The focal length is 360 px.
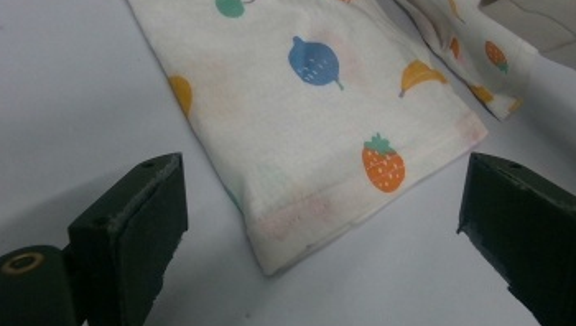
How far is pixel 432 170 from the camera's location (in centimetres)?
17.9

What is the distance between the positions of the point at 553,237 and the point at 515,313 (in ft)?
0.423

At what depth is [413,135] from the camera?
18.5 cm

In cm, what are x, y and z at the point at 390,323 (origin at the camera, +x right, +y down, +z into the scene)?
(3.9, 6.1, 13.6)

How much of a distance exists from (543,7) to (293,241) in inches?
6.87

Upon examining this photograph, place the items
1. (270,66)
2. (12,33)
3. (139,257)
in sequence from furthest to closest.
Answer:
(270,66)
(12,33)
(139,257)

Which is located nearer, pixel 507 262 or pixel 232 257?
pixel 507 262

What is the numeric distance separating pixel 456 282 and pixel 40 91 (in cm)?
17.9

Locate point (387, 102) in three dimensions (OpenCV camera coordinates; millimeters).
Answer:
(53, -32, 187)

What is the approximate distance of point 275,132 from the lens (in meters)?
0.148

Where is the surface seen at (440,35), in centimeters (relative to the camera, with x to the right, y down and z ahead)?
(10.3, -8.6, 23.6)

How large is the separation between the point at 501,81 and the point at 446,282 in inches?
6.76

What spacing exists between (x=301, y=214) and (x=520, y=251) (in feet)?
0.242

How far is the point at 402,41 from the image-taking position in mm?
212

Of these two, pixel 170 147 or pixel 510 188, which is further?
pixel 170 147

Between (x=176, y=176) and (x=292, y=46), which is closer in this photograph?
(x=176, y=176)

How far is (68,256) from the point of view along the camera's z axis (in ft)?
0.206

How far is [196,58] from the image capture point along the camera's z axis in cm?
14.7

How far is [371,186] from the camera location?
0.156 metres

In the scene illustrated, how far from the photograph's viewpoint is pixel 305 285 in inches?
5.03

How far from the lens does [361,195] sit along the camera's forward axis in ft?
0.499

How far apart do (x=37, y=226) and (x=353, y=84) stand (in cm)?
14.4

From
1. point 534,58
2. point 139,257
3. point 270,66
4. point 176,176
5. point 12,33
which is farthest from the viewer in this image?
point 534,58
